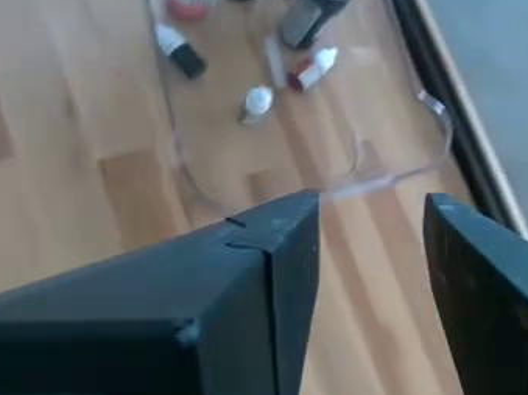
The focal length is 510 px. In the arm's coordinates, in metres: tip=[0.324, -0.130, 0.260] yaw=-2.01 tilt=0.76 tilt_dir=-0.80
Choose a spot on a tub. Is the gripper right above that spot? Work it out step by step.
Tub: at (232, 48)
Going straight down, the gripper lands at: (221, 276)
Offset right in the image ≈ -0.006 m, after correcting for the viewing angle (in raw pixels, the point is right of the landing spot)
Offset up in the image ≈ 0.172 m
Image right, in the arm's axes = (cos(yaw), sin(yaw)) = (cos(-2.01), sin(-2.01)) = (-0.425, -0.905)
Image up, in the arm's axes = (-sin(yaw), cos(yaw)) = (0.905, -0.425)
Move = offset right · image right + offset up · image up = -0.006 · (-0.425, -0.905) + 0.172 · (0.905, -0.425) = (0.158, -0.068) m
Target = tip + move = (0.324, -0.130) + (0.158, -0.068) = (0.482, -0.198) m
Distance to move = √(0.158² + (-0.068)²) = 0.172 m
Lined up (within 0.02 m)? 0.172 ≥ 0.02, so no
